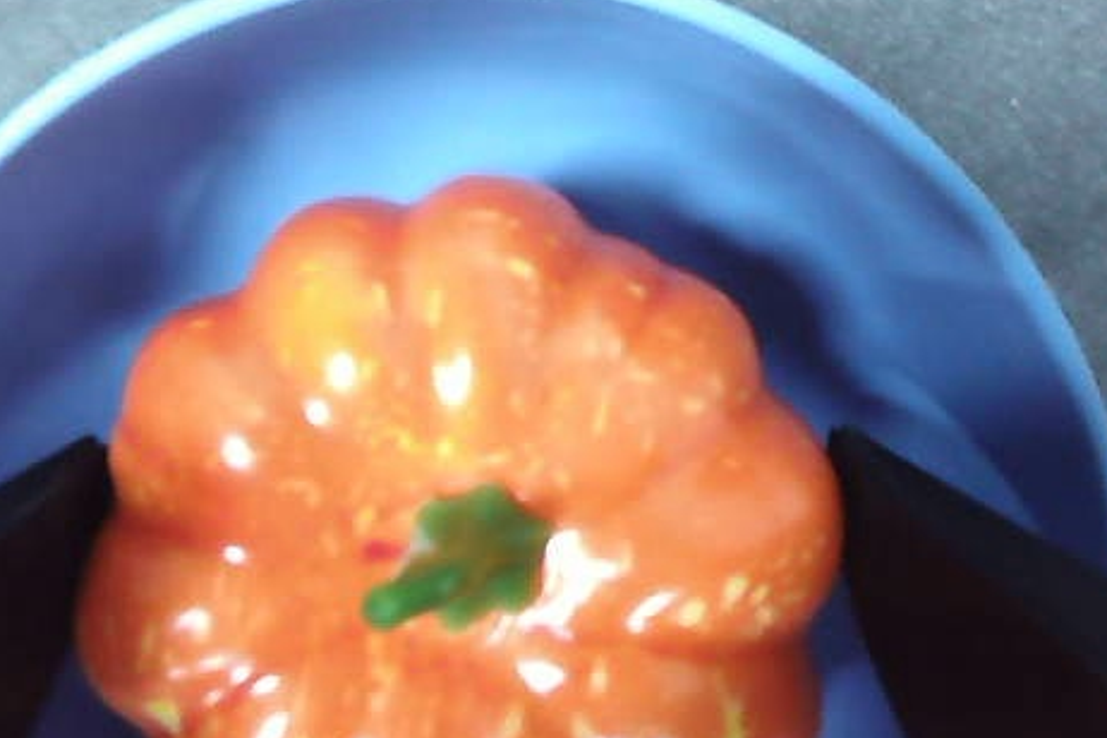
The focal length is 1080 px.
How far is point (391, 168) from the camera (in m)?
0.149
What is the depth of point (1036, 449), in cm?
11.4
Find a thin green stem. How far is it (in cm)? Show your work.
Position in the image: (456, 557)
Endpoints: (413, 541), (518, 609)
Size in the image = √((518 - 413)² + (609 - 541)²) = 125 px
Real size ≈ 1.1 cm
Depth = focal length × real size / size in the image = 1080 × 1.1 / 125 = 9.5 cm
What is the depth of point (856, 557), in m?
0.113
